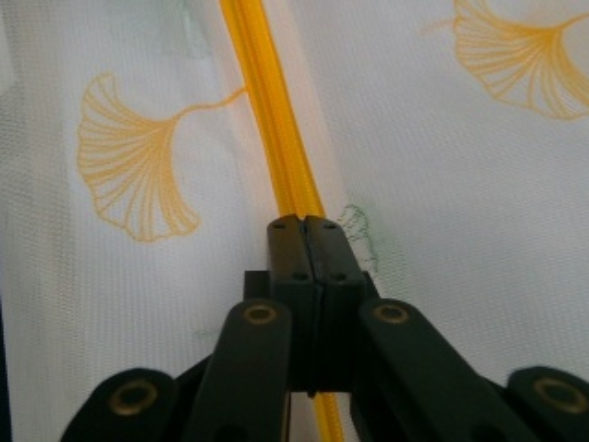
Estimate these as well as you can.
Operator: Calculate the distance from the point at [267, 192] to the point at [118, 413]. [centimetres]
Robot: 7.6
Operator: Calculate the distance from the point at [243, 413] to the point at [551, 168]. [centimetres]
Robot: 12.3
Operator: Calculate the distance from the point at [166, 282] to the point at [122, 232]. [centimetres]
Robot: 1.9
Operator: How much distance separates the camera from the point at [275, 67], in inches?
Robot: 4.9
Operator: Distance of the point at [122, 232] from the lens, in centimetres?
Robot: 11.0
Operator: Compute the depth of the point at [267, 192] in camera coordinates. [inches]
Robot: 4.5
